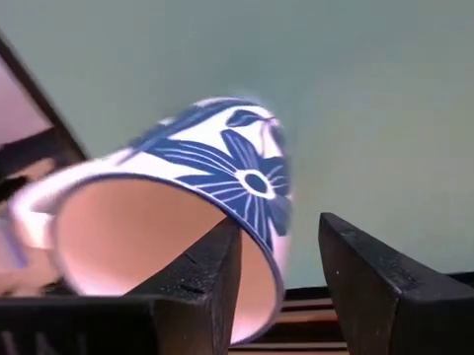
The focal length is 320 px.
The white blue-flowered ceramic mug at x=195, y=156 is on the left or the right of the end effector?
Left

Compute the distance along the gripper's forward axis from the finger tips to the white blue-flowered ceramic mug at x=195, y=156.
1 in

